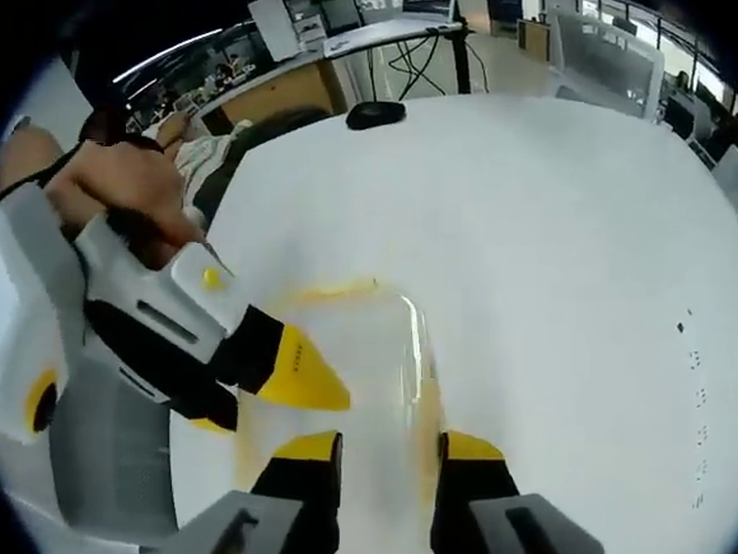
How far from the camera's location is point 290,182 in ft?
1.227

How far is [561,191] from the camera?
0.246 metres

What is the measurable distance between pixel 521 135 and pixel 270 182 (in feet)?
1.296

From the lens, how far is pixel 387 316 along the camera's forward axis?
22.5cm

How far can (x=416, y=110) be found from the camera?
1.338 feet

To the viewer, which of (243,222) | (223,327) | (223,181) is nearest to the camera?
(223,327)

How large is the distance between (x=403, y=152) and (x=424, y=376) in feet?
0.958

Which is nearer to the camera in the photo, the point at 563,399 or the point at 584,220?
the point at 563,399

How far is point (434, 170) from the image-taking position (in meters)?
0.307

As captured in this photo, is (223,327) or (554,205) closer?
(223,327)

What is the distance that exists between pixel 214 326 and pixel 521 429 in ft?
0.661

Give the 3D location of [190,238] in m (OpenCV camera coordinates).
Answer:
(-0.067, -0.016, 0.084)

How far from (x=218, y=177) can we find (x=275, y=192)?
48.1cm

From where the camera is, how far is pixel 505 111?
1.179 ft

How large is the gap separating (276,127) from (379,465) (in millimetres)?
956

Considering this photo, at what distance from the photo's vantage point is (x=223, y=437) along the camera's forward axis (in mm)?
204

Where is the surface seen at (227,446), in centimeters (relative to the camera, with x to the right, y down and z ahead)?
(-14.4, 16.2, 19.8)

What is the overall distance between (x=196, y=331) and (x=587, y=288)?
279 millimetres

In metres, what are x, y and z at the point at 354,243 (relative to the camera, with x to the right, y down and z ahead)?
(-0.015, -0.034, 0.276)

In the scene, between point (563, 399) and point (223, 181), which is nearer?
point (563, 399)

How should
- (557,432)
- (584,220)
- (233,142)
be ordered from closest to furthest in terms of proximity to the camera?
1. (557,432)
2. (584,220)
3. (233,142)

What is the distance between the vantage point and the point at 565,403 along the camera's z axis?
0.482 ft

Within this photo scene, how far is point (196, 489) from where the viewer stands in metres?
0.177
